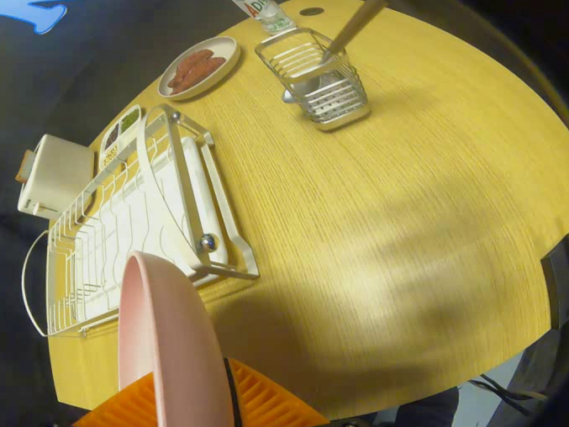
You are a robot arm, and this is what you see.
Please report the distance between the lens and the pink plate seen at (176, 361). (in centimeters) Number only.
7.5

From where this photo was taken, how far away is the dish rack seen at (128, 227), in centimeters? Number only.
38.8

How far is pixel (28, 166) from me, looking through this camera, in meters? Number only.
0.403

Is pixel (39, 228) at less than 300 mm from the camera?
nope

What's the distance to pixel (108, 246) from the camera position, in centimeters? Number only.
40.1

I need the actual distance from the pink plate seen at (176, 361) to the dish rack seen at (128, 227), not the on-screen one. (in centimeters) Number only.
38.1

